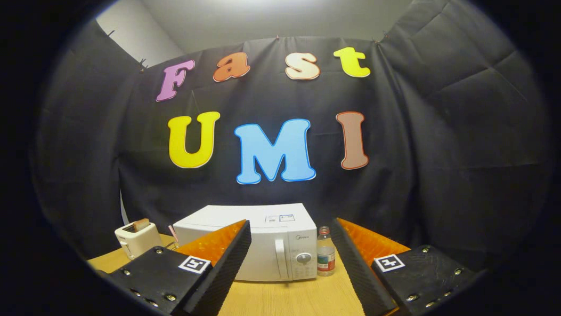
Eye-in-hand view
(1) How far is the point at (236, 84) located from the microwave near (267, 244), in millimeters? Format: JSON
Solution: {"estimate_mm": 834}
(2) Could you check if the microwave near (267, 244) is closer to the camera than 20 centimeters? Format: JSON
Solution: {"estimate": false}
